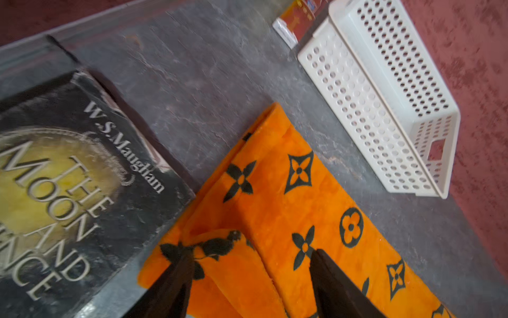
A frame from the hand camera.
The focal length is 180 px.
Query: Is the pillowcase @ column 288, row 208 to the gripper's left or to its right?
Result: right
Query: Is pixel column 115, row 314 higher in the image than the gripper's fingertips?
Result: no
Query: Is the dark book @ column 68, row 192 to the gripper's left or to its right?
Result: left
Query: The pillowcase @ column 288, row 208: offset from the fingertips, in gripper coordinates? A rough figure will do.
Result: right by 5 cm, down by 8 cm, forward by 12 cm
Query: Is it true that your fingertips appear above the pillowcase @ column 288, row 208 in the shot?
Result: no
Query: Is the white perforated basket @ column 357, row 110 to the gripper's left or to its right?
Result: right
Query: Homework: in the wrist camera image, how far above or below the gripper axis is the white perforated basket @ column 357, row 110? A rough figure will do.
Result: up by 2 cm
